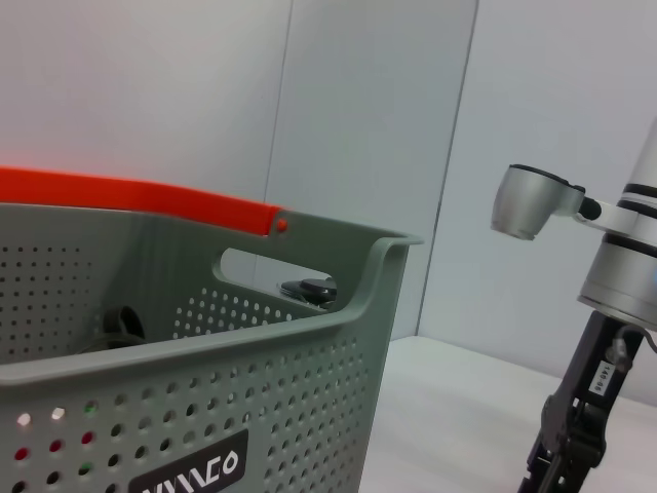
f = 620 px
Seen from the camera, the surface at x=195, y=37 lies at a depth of 0.515 metres.
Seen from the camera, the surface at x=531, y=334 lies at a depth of 0.881 metres.
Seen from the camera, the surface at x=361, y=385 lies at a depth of 0.339 metres.
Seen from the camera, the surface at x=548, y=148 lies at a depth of 0.858 metres.
